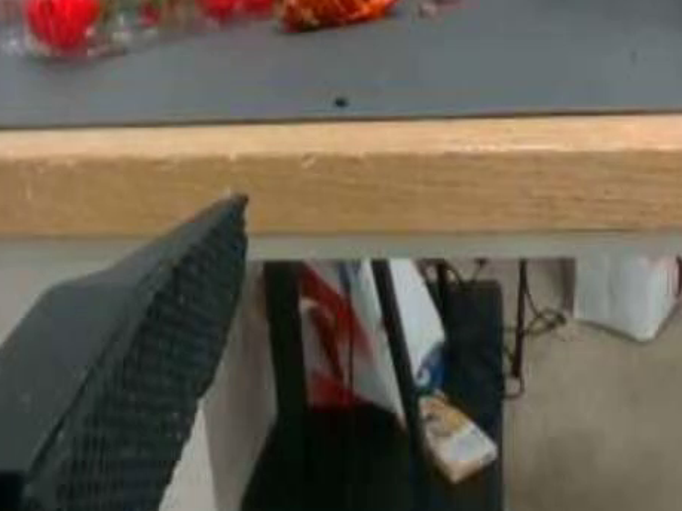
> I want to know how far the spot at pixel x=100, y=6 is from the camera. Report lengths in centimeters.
roughly 38.0 cm
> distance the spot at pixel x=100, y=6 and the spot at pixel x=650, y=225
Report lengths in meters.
roughly 0.285 m
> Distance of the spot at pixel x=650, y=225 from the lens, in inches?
roughly 8.4 in
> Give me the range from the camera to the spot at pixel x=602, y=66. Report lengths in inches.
roughly 11.2 in
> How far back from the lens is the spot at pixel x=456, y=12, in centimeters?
roughly 42.6 cm
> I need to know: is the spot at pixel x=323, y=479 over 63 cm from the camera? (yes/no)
yes
